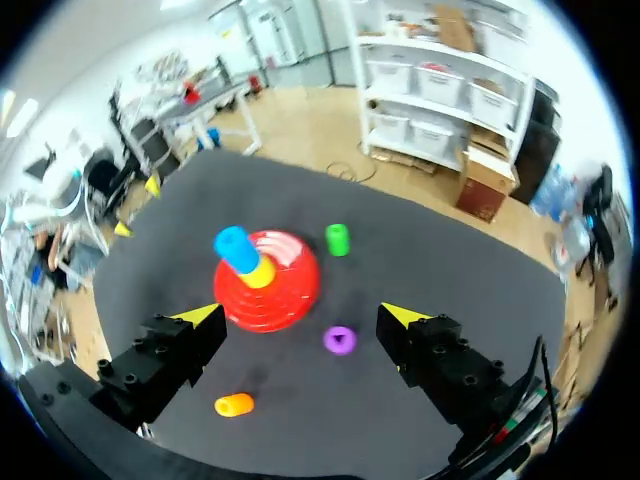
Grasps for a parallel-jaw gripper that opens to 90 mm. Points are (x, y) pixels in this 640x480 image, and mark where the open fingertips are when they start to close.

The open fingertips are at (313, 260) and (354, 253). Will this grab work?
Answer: No

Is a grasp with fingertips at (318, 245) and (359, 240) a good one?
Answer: Yes

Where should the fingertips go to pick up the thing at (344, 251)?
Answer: [[323, 244], [354, 241]]

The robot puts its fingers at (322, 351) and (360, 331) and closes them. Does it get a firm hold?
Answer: Yes

